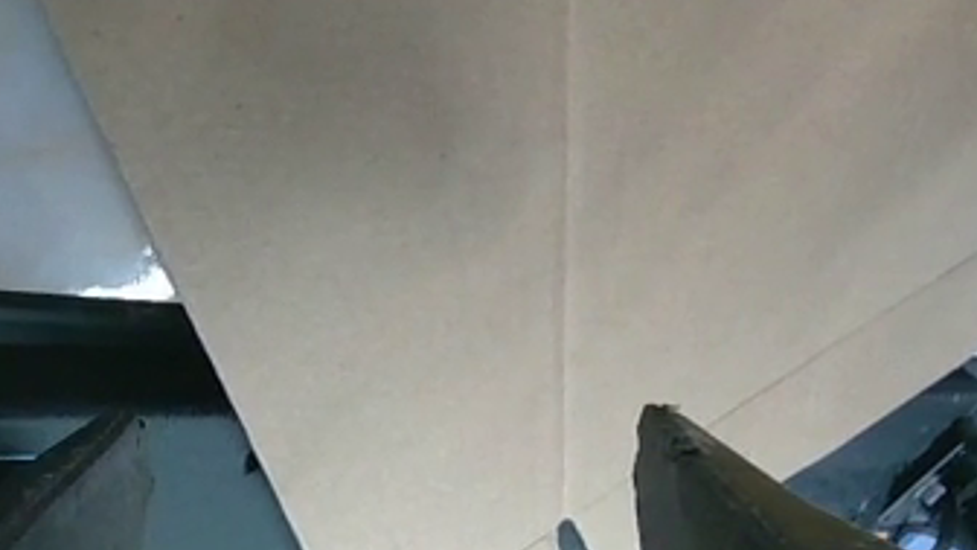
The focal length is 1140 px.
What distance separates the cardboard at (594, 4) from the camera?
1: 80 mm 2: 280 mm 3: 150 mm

3: 150 mm

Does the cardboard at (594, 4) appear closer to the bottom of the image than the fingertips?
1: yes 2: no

2: no

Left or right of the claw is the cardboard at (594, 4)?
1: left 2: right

2: right

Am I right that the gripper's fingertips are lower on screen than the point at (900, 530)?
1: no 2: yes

1: no

